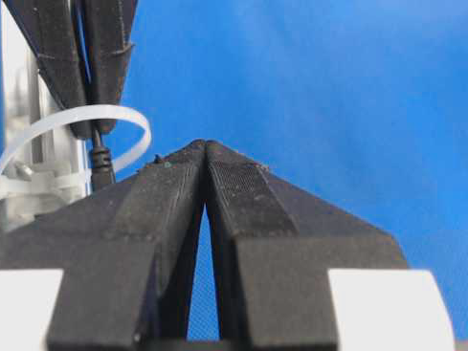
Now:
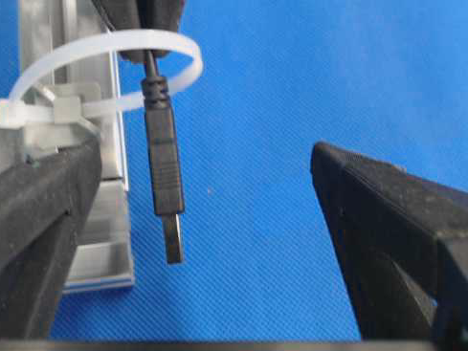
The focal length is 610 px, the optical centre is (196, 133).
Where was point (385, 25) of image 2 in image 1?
[310, 113]
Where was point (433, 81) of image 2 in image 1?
[353, 156]
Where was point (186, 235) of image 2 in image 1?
hidden
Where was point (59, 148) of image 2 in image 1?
[36, 216]
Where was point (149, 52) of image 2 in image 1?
[106, 126]
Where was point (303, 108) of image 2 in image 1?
hidden
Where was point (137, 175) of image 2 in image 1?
hidden
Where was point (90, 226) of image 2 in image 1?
hidden
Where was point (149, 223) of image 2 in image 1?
hidden
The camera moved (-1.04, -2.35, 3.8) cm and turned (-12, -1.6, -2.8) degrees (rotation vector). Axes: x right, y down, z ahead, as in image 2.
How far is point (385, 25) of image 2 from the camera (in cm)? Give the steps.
In image 1: (310, 113)
Lens distortion: small
Corrected for the turn = (310, 113) rotated by (12, 1.6, 2.8) degrees = (335, -12)
Disparity in x = 335 − 385 = -50 px
Pixels from centre = 335 − 196 = 139 px
Depth = (focal length × move right − pixels from centre × move ahead) / disparity = (610 × (-1.04) − 139 × 3.8) / (-50) = (-634.4 − 528.2) / (-50) = -1162.6 / (-50) = 23.3 cm
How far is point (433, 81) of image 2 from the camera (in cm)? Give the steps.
In image 1: (353, 156)
Lens distortion: small
Corrected for the turn = (353, 156) rotated by (12, 1.6, 2.8) degrees = (375, 35)
Disparity in x = 375 − 433 = -58 px
Pixels from centre = 375 − 196 = 179 px
Depth = (focal length × move right − pixels from centre × move ahead) / disparity = (610 × (-1.04) − 179 × 3.8) / (-58) = (-634.4 − 680.2) / (-58) = -1314.6 / (-58) = 22.7 cm
